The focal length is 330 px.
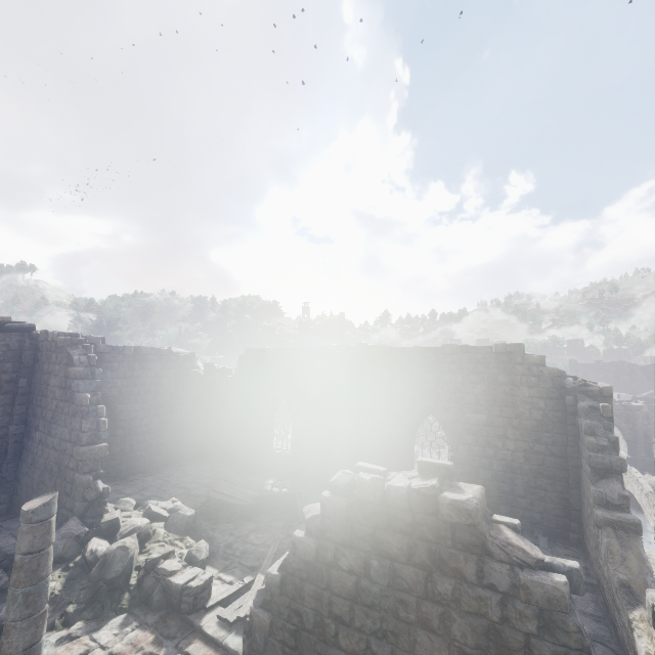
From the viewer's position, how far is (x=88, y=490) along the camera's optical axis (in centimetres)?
1021

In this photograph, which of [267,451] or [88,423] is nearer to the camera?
[88,423]

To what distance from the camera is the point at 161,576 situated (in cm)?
817

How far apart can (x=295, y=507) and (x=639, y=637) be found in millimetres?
10601

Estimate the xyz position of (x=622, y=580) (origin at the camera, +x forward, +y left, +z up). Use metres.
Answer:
(6.71, -6.05, -5.19)

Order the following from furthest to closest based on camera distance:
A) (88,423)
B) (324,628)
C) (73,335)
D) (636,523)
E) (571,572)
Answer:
1. (73,335)
2. (88,423)
3. (636,523)
4. (324,628)
5. (571,572)

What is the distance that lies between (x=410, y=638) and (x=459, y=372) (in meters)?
10.4

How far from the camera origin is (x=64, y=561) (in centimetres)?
875

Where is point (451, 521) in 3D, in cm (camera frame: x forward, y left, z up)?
(484, -184, -287)

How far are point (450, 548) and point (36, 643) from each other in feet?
23.7

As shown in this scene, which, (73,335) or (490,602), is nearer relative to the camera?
(490,602)

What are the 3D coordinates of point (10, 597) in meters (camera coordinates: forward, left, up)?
(5.57, 5.39, -4.59)

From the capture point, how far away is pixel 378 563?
538 cm

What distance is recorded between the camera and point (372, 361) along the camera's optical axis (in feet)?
52.8

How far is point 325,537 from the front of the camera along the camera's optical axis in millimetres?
5879

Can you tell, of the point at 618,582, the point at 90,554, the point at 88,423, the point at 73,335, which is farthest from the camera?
the point at 73,335

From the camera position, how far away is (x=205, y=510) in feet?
40.9

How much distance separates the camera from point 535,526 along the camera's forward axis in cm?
1212

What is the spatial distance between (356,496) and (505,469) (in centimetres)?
998

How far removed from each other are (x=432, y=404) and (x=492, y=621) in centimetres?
1021

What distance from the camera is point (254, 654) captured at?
251 inches

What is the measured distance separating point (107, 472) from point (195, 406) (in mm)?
5403

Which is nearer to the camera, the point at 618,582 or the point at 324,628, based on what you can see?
the point at 324,628
